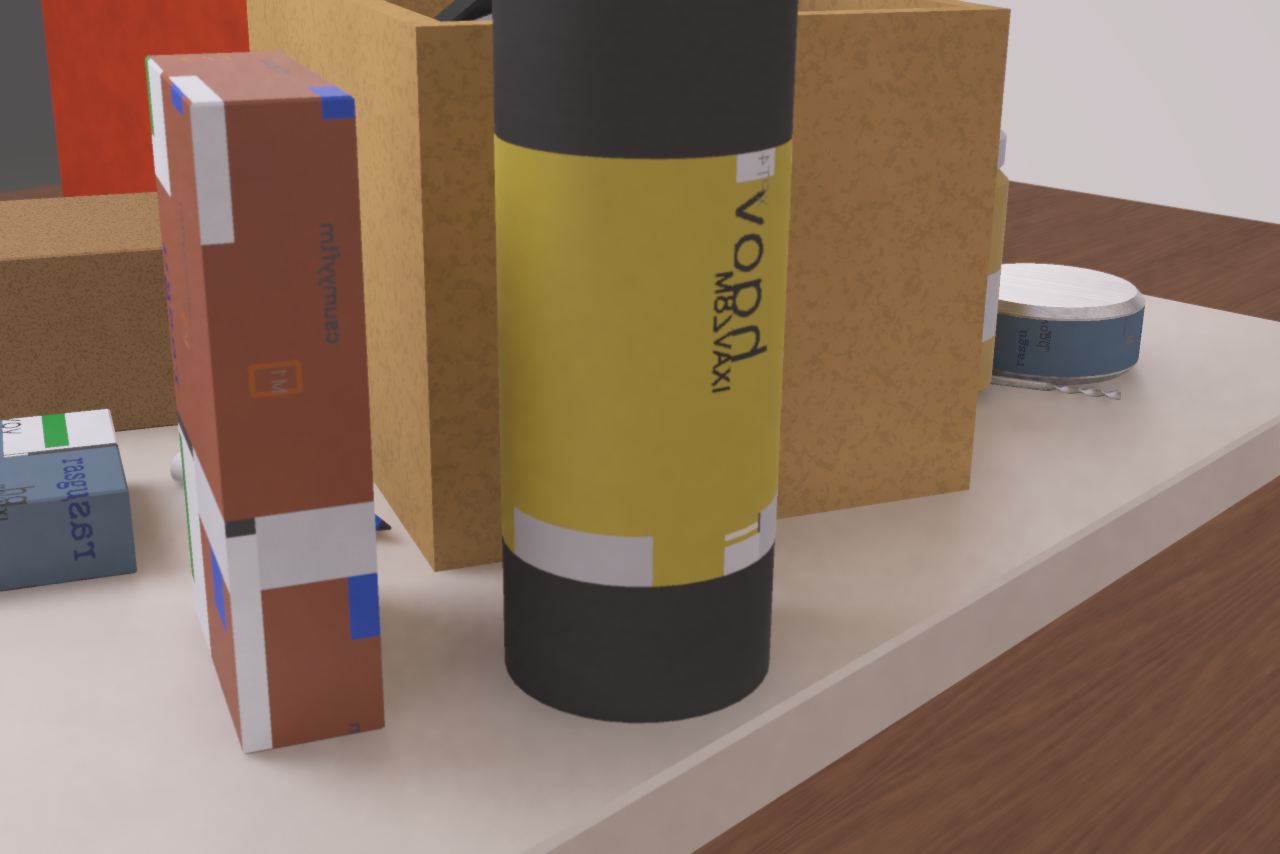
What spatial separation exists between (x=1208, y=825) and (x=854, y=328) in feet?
5.12

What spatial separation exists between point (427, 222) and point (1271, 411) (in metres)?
0.38

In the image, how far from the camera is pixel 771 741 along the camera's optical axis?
1.431 ft

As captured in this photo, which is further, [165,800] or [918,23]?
[918,23]

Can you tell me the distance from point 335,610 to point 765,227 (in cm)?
14.4

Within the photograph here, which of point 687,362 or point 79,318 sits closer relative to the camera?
point 687,362

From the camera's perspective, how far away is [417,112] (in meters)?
0.47

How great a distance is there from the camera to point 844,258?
53.5 cm

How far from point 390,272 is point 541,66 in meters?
0.16

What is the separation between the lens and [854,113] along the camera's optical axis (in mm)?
519

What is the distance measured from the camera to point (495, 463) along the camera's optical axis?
511 mm

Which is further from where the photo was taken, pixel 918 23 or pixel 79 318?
pixel 79 318

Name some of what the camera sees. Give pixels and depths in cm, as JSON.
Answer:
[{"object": "can", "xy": [1066, 324], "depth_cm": 68.9}]

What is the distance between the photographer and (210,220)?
1.194 ft

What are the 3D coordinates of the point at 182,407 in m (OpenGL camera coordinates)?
(-0.128, 0.005, -0.450)

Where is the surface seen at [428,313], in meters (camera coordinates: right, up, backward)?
(-0.064, 0.034, -0.486)

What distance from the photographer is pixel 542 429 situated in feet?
1.34

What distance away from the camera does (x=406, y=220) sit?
0.49m
